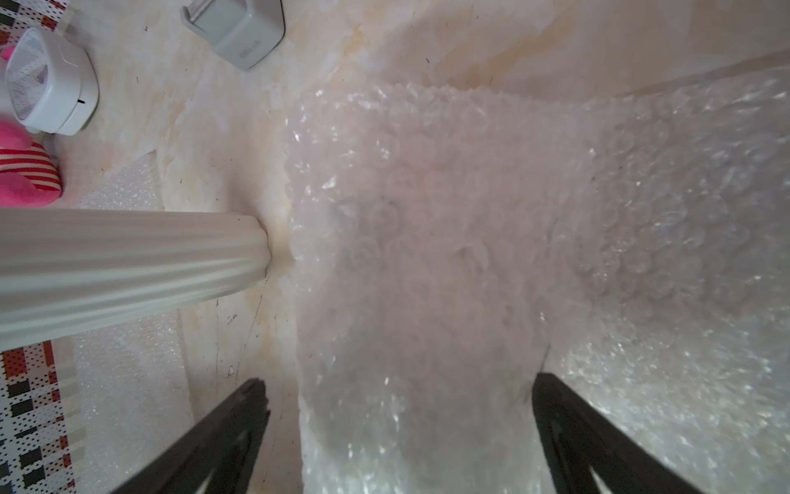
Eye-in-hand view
For alignment with the bubble wrap near (615, 245), the direction of travel is right.
Seen from the wrist camera, the small white ribbed vase is offset from the fingertips by 14.2 centimeters left.
The approach depth from the fingertips to the small white ribbed vase is about 4.7 centimeters.
Aiming the end effector at the small white ribbed vase requires, in the camera image, a move up.
The approach-axis offset between the TCP and the bubble wrap near (615, 245) is 4.6 centimeters.
